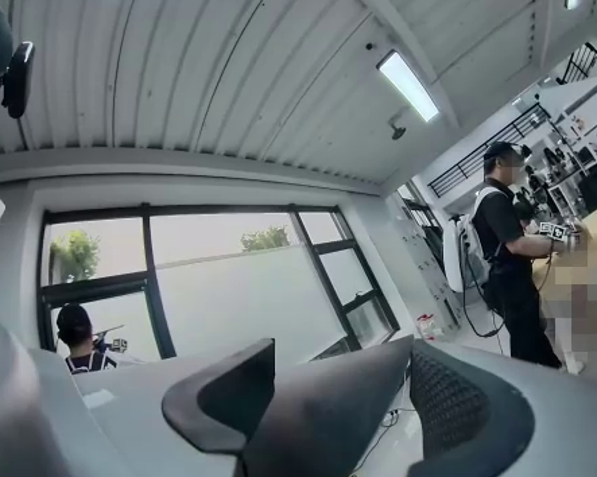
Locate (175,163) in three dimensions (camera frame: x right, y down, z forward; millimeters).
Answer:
(-1096, -649, 1661)

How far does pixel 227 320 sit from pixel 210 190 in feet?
4.024

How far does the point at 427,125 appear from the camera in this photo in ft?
8.301

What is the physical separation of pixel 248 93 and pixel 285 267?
175.5 centimetres

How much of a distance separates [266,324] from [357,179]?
2.810 m

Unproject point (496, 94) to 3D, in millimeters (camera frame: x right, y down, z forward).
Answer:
(3134, -2471, 1949)

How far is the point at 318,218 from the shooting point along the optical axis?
10.222 feet

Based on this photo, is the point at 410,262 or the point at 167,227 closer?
the point at 167,227

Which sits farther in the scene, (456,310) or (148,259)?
(456,310)

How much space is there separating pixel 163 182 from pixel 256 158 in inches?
39.71

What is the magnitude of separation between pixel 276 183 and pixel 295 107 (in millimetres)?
907

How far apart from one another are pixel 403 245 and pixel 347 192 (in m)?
1.338

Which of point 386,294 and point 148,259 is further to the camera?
point 386,294

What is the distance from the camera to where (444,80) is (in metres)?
1.725

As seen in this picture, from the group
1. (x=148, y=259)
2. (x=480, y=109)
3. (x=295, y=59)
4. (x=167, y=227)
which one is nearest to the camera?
(x=295, y=59)

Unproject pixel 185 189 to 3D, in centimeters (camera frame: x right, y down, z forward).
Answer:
(-106.1, -45.2, 180.6)

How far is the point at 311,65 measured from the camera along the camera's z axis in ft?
4.622

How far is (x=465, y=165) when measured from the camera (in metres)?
5.924

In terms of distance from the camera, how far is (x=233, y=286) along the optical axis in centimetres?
190.8

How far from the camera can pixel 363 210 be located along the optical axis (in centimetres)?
323.1

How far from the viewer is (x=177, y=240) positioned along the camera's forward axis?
1838 millimetres

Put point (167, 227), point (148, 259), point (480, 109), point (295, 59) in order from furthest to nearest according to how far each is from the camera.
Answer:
point (480, 109) > point (167, 227) > point (148, 259) > point (295, 59)

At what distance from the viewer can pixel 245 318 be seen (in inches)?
71.13
